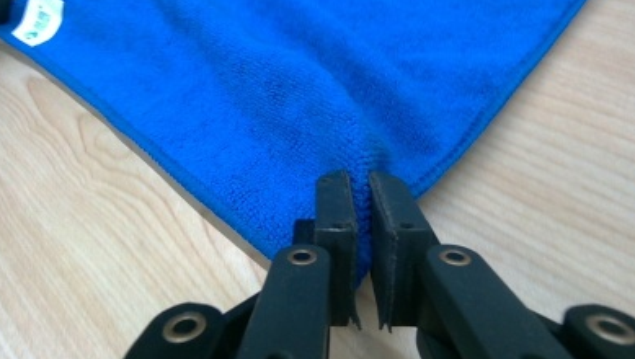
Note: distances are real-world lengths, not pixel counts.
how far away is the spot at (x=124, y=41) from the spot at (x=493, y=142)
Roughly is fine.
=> Best guess: 0.19 m.
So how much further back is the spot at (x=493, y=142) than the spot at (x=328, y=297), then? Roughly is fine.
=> The spot at (x=493, y=142) is 0.08 m farther back.
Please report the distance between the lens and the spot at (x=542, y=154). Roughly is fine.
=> 0.13 m, roughly.
